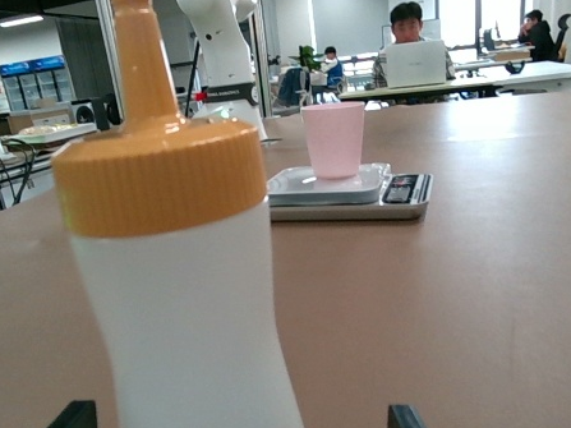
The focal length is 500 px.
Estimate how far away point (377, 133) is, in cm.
117.3
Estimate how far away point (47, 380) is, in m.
0.313
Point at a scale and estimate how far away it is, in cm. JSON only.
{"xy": [376, 193], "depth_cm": 54.1}
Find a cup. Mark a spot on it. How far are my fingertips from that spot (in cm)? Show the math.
Where the fingertips would meet: at (246, 413), depth ~ 16.4 cm
Cup: at (334, 125), depth ~ 56.0 cm
Ahead = object depth - fingertip depth = 56.0 - 16.4 = 39.6 cm
Right of the fingertips ~ 7.3 cm
Down from the fingertips ~ -18.2 cm
Total distance = sqrt(ahead**2 + right**2 + down**2) = sqrt(39.6**2 + 7.3**2 + (-18.2)**2) = 44.2 cm
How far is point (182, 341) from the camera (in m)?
0.118
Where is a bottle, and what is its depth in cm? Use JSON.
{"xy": [164, 205], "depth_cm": 10.8}
